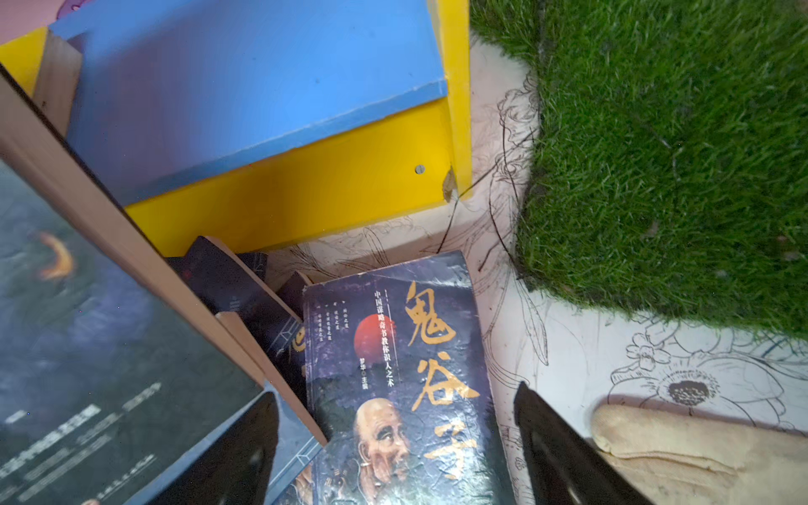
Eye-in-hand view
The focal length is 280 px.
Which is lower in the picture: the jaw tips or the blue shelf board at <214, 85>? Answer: The jaw tips
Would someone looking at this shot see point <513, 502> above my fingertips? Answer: No
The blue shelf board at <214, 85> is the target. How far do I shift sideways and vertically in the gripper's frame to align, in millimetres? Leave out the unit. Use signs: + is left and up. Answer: (119, 94)
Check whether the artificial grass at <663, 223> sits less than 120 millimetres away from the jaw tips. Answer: No
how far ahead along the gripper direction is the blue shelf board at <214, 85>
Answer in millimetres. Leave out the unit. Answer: 143
